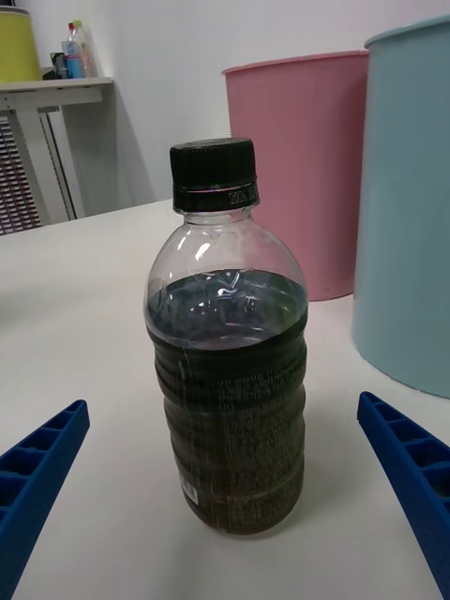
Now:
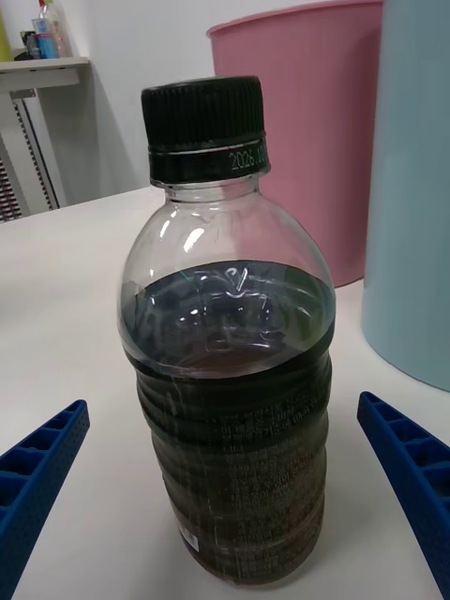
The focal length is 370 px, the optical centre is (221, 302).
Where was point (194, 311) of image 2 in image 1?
[201, 304]
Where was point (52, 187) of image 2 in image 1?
[70, 196]
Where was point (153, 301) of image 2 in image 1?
[171, 296]
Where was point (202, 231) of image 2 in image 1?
[208, 245]
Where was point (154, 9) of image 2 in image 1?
[176, 38]
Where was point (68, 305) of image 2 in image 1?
[89, 306]
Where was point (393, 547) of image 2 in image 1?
[359, 512]
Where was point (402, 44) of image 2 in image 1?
[380, 98]
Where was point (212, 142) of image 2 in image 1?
[217, 185]
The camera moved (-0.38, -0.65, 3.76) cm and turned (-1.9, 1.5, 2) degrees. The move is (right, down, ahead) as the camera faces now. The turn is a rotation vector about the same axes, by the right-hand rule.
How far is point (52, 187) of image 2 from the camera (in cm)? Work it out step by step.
Same point in image 1: (70, 196)
Lens distortion: small
Without the rotation = (70, 196) rotated by (1.9, -1.5, -2) degrees = (53, 187)
Disparity in x = 53 − 52 = 1 px, too small to triangulate
Estimated depth ≈ 296.3 cm
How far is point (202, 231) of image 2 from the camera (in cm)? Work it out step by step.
Same point in image 1: (208, 245)
Lens distortion: small
Without the rotation = (208, 245) rotated by (1.9, -1.5, -2) degrees = (196, 233)
Disparity in x = 196 − 202 = -6 px, too small to triangulate
Estimated depth ≈ 9.6 cm
